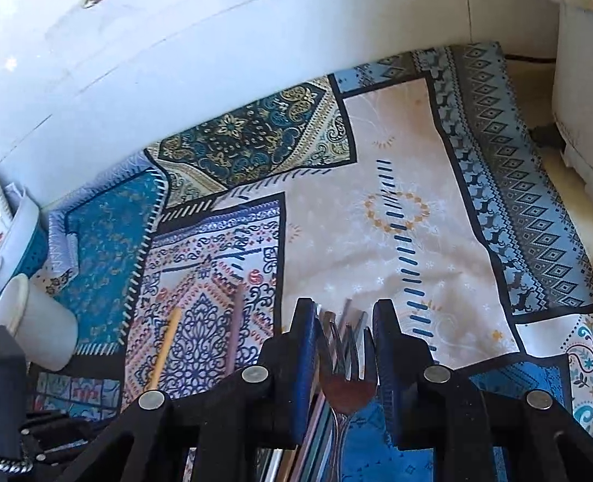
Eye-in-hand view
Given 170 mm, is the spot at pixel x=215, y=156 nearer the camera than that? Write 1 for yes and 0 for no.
0
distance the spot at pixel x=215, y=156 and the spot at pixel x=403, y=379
368 mm
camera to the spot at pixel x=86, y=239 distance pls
445 mm
